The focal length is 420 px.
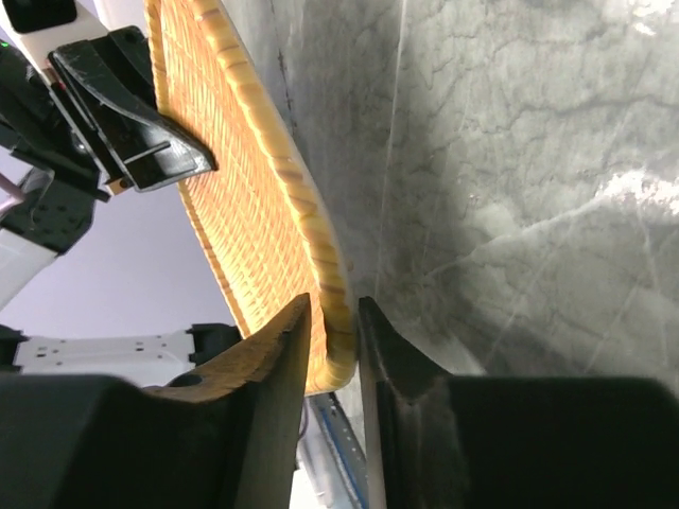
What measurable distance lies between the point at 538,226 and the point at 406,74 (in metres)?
0.065

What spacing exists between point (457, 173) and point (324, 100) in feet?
0.389

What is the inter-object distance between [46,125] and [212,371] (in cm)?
35.3

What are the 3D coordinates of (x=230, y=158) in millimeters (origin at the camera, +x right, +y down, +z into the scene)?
(-63, -51, 226)

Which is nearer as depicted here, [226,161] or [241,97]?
[241,97]

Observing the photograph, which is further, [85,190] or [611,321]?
[85,190]

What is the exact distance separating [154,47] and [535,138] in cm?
21.6

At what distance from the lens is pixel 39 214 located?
35.5cm

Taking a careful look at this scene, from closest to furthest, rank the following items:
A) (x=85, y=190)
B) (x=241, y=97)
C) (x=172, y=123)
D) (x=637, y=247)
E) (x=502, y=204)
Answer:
1. (x=637, y=247)
2. (x=502, y=204)
3. (x=241, y=97)
4. (x=172, y=123)
5. (x=85, y=190)

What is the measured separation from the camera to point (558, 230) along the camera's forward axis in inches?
3.33

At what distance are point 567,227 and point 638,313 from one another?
20 mm

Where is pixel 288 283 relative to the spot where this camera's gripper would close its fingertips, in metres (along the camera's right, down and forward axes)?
(-0.023, -0.003, 0.052)

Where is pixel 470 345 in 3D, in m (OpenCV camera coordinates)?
(0.038, 0.029, 0.130)

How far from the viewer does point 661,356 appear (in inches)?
2.74

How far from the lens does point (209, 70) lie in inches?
7.05

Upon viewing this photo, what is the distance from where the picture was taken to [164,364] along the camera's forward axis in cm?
54.1

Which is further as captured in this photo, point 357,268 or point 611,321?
point 357,268

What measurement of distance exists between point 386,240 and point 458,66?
0.086 m

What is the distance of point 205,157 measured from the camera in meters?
0.251

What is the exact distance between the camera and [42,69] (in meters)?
0.266

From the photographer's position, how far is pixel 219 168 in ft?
0.813

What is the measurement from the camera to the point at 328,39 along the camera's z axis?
183 millimetres

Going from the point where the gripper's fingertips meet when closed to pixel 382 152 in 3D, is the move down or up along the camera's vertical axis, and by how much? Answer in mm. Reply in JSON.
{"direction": "up", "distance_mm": 57}

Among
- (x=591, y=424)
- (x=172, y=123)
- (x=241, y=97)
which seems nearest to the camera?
(x=591, y=424)

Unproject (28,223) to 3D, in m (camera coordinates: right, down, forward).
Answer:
(-0.277, -0.025, 0.357)

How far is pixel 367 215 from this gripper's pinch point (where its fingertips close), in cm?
5.8

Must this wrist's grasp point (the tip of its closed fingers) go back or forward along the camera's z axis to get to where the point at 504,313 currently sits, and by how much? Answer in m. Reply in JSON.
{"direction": "back", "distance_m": 0.040}
